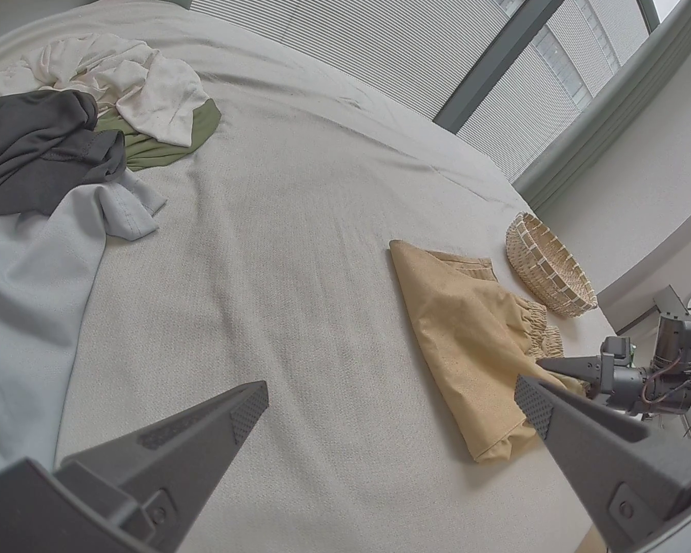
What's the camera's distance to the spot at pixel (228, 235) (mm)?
roughly 236 mm

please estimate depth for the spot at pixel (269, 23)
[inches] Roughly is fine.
roughly 31 in

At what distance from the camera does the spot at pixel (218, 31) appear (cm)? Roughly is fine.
roughly 54 cm

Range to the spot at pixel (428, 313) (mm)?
roughly 261 mm

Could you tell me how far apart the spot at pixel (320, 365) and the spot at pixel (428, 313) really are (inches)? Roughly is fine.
roughly 5 in

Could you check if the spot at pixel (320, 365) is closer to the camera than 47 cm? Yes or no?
yes

